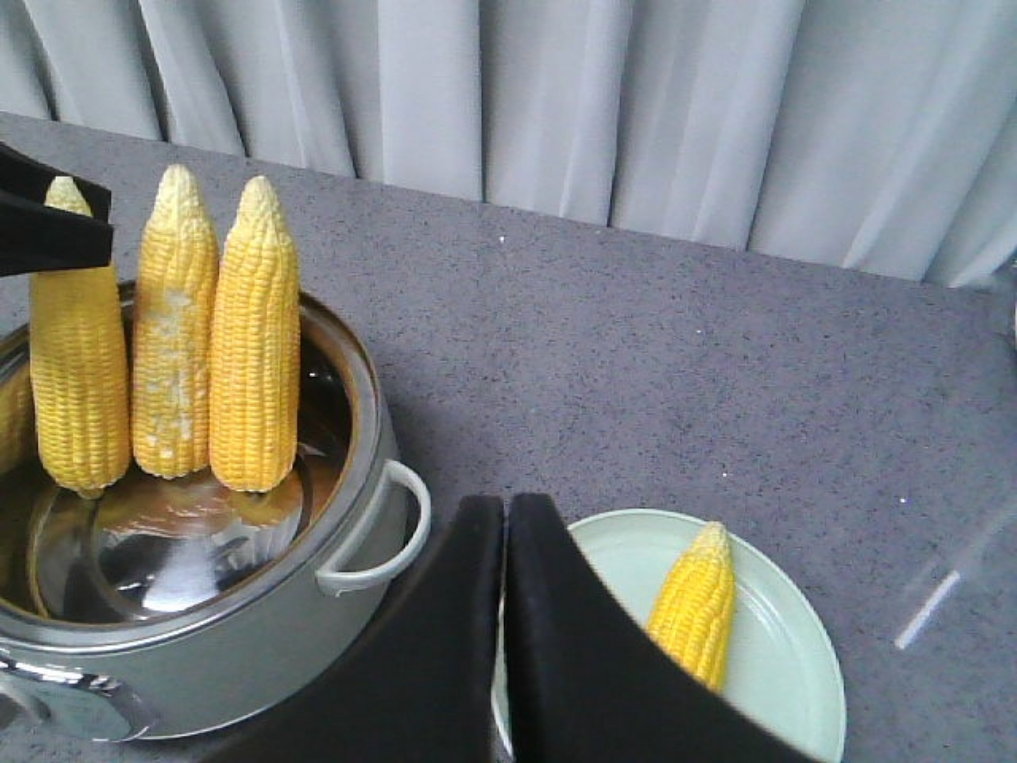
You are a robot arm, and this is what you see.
1. From this vantage point, how far off is the plain yellow cob at pixel column 178, row 263? In inches, please. Number only.
17.2
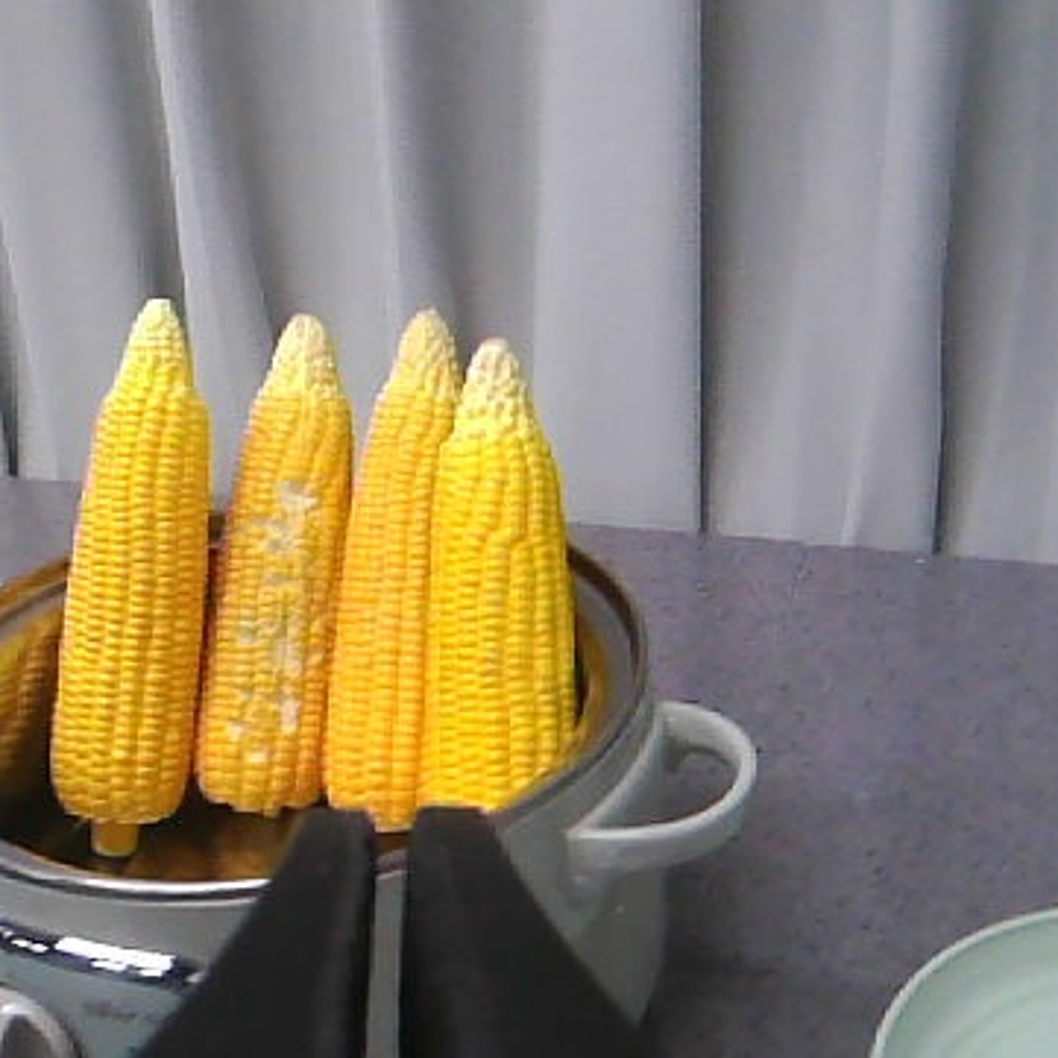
2. From this vantage point, how far off is the plain yellow cob at pixel column 142, row 531? In inches, please. Number only.
19.3
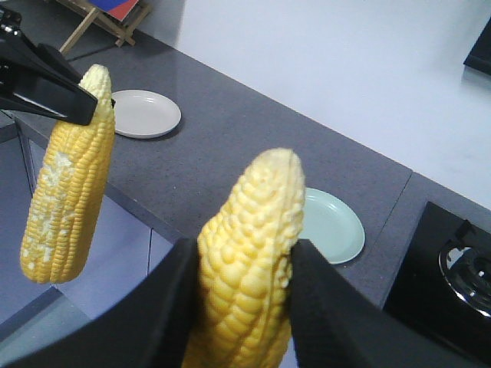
3. From this vantage point, how far off is the plain yellow cob at pixel column 67, row 198? In inches, please. Number only.
11.4
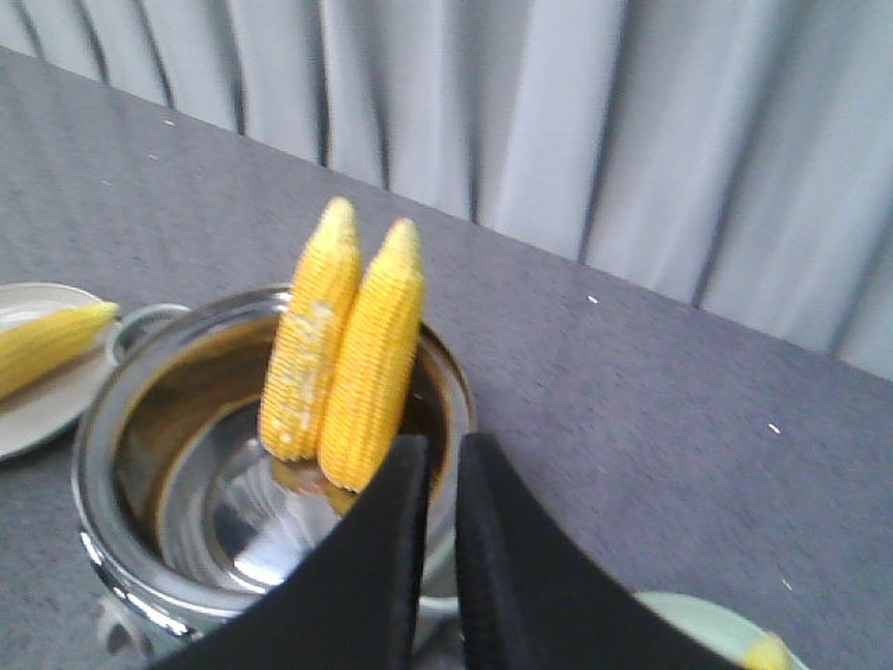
4. From this vantage point, how far off is the plain yellow cob at pixel column 373, row 369? In inches, please. Number only.
17.3
